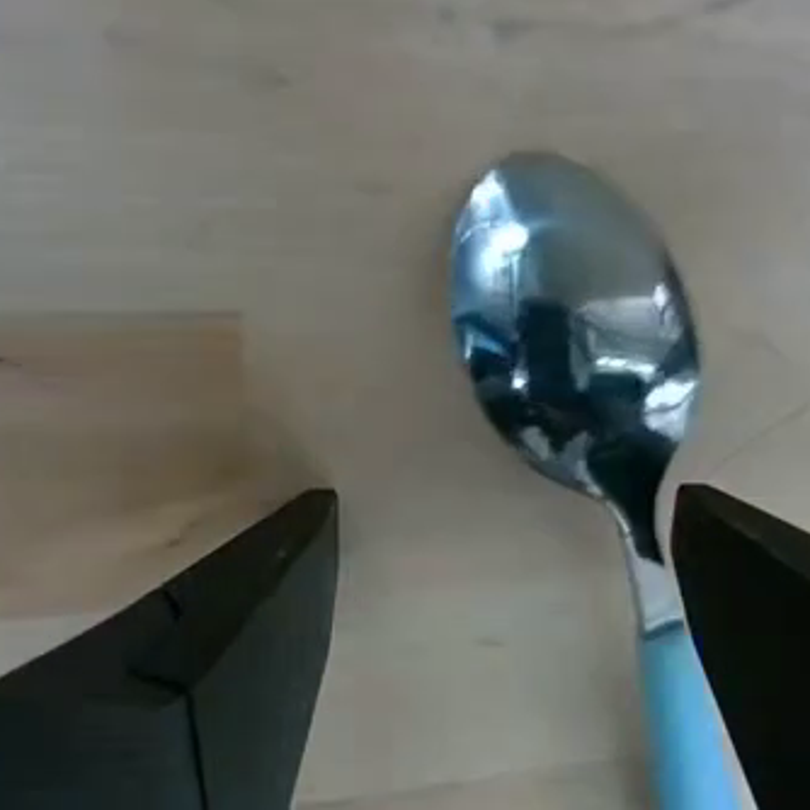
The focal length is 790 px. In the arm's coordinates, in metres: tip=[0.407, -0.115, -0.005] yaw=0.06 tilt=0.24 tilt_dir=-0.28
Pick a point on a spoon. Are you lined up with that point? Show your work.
Spoon: pixel (578, 335)
Going straight down, the gripper lands at: (494, 487)
Gap right in the picture ≈ 0.005 m
Gap up in the picture ≈ 0.029 m
Picture right, in the arm's axes = (cos(yaw), sin(yaw)) = (cos(0.06), sin(0.06)) = (0.998, 0.060)
Picture up, in the arm's axes = (-sin(yaw), cos(yaw)) = (-0.060, 0.998)
Move = gap right * picture right + gap up * picture up = 0.005 * (0.998, 0.060) + 0.029 * (-0.060, 0.998) = (0.003, 0.029) m
Target = tip + move = (0.407, -0.115) + (0.003, 0.029) = (0.410, -0.086) m
Length of the move = sqrt(0.003^2 + 0.029^2) = 0.029 m
Lined up (within 0.02 m)? 0.029 >= 0.02, so no
